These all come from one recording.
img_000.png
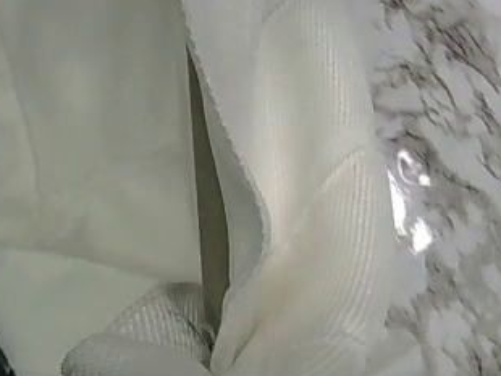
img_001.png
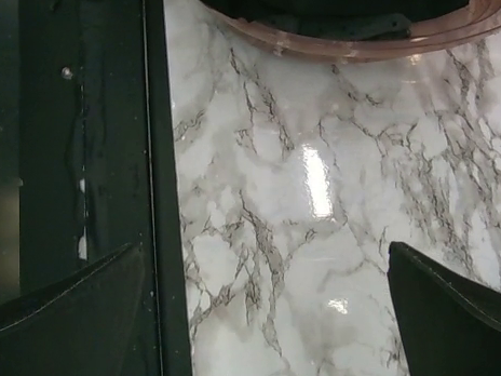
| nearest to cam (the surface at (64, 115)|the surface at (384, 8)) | the surface at (384, 8) |
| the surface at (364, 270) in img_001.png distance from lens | 15.7 in |
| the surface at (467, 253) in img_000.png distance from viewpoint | 12.5 in |
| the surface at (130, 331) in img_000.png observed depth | 3.6 in |
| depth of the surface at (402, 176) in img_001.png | 16.3 in |
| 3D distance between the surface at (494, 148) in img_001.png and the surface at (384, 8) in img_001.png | 7.1 in |
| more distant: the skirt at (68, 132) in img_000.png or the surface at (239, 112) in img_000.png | the skirt at (68, 132) in img_000.png |
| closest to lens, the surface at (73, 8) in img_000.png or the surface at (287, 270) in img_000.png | the surface at (287, 270) in img_000.png |
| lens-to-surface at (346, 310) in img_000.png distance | 3.5 in |
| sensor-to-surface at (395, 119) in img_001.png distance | 16.7 in |
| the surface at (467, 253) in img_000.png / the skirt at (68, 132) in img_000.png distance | 8.4 in |
